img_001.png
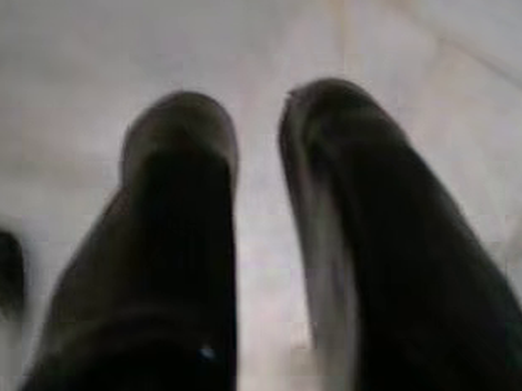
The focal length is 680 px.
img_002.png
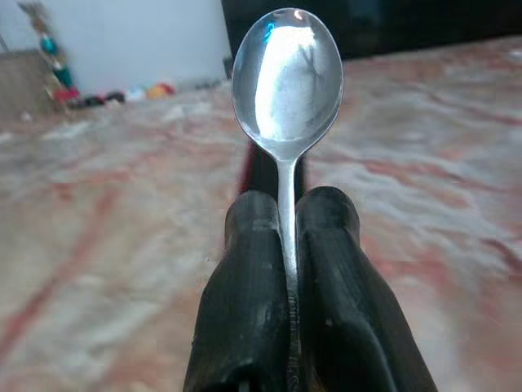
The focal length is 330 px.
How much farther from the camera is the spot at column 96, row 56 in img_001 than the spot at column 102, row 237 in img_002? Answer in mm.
318 mm
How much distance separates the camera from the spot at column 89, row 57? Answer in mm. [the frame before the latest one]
650 mm
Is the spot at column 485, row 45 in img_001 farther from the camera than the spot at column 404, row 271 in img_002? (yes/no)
Yes
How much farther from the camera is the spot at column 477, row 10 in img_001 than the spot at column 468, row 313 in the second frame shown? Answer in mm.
547 mm
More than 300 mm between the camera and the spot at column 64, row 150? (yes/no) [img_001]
Yes
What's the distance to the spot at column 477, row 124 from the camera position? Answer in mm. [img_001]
738 mm
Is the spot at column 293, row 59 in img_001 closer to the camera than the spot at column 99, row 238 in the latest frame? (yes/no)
No
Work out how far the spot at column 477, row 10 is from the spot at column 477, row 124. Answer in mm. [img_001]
123 mm
